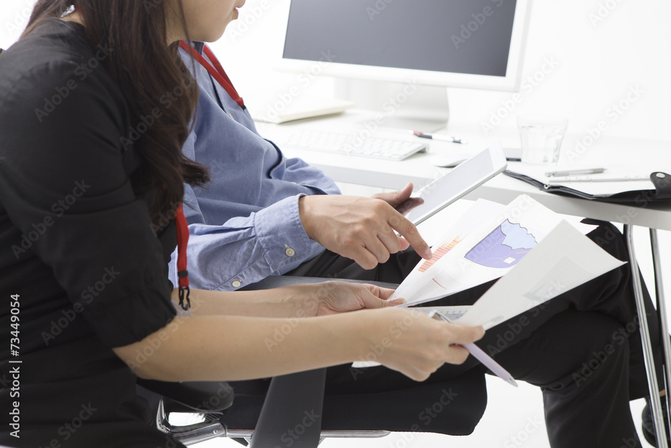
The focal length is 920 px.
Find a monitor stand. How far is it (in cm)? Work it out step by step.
Position in the image: (398, 102)
Opposite edges: (335, 87), (448, 114)
Span in pixels = √((448 - 335)² + (114 - 87)²) = 116 px
Actual span ≈ 20.7 cm
Distance from the camera = focal length · actual span / span in pixels = 920 · 20.7 / 116 = 164.2 cm
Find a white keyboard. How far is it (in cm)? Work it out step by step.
Position in the image: (353, 145)
Opposite edges: (278, 142), (425, 149)
Span in pixels = √((425 - 278)² + (149 - 142)²) = 147 px
Actual span ≈ 22.4 cm
Distance from the camera = focal length · actual span / span in pixels = 920 · 22.4 / 147 = 140.2 cm
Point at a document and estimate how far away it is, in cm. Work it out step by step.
Position in the image: (508, 257)
Opposite edges: (353, 364), (592, 241)
Span in pixels = √((592 - 353)² + (364 - 241)²) = 269 px
Actual span ≈ 27.5 cm
Distance from the camera = focal length · actual span / span in pixels = 920 · 27.5 / 269 = 94.1 cm
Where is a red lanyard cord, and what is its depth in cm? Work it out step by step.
Position in the image: (182, 258)
Opposite edges: (180, 204), (185, 310)
Span in pixels = √((185 - 180)² + (310 - 204)²) = 106 px
Actual span ≈ 10.6 cm
Distance from the camera = focal length · actual span / span in pixels = 920 · 10.6 / 106 = 92.0 cm
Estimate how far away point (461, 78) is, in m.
1.461
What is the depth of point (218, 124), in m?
1.134
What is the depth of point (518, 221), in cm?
100.2
